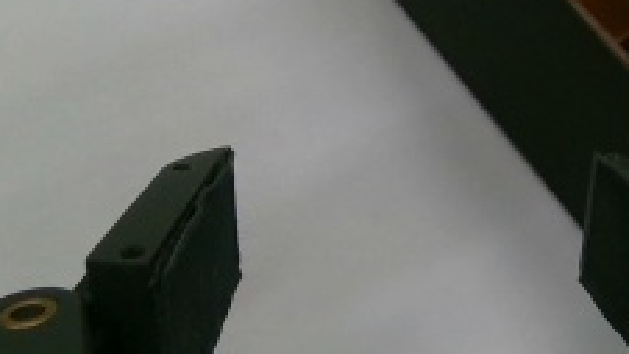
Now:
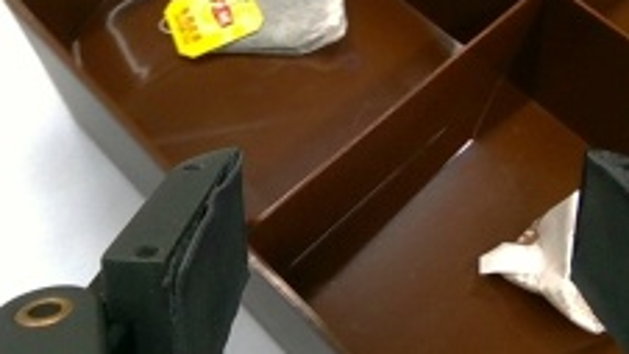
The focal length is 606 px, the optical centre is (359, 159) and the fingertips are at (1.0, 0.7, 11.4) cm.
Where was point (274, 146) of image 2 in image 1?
[530, 20]
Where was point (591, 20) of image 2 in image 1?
out of view
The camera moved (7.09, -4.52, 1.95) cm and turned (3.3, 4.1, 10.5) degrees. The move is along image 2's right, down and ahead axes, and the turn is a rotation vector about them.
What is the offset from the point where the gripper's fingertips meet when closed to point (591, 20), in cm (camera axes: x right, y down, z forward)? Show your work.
In image 1: out of view, so can't triangulate
Depth: about 18.5 cm
Right of the camera = (x - centre x) * depth / focal length = (591 - 359) * 18.5 / 606 = 7.1 cm
Down from the camera = (y - centre y) * depth / focal length = (20 - 159) * 18.5 / 606 = -4.2 cm
From the fingertips = (right, down, depth) - fingertips = (7.1, -4.2, 18.5) - (1.0, 0.7, 11.4) = (6.1, -4.9, 7.1) cm
Between the fingers? no
